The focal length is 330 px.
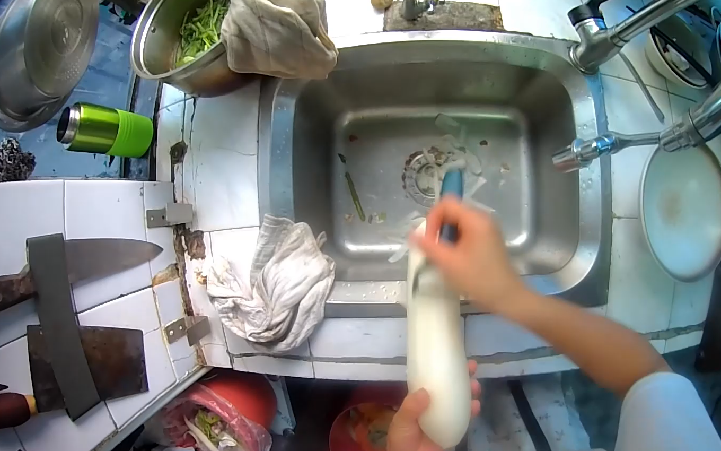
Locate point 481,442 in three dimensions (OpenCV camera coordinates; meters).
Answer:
(0.193, 0.367, 0.436)

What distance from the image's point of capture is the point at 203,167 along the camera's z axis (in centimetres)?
47.9

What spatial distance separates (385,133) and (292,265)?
1.100 feet

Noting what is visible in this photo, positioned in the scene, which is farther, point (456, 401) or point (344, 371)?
point (344, 371)

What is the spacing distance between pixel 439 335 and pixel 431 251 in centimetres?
9.1

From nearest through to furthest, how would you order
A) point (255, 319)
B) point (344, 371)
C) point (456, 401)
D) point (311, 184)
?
point (456, 401)
point (255, 319)
point (344, 371)
point (311, 184)

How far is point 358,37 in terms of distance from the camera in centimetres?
43.2

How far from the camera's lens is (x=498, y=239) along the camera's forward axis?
28.3 cm

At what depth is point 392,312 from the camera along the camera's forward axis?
434 millimetres

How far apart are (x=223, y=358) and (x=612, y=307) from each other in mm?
637

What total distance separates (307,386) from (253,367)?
43.2cm

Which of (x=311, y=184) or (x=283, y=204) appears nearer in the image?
(x=283, y=204)

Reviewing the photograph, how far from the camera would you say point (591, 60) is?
0.33m

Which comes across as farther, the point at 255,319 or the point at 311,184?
the point at 311,184

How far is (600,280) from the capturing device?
0.37 meters

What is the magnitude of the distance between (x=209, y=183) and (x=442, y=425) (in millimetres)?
463

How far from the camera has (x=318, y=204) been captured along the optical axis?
0.63 meters

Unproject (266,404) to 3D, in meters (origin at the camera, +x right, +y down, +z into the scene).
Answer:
(-0.222, 0.374, 0.617)

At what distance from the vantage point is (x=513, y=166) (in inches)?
23.27

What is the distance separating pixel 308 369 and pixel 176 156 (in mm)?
412

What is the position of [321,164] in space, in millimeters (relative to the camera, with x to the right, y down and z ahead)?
(-77, -118, 622)

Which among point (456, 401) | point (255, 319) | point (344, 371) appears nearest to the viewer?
point (456, 401)

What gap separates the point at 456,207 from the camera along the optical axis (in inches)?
11.81
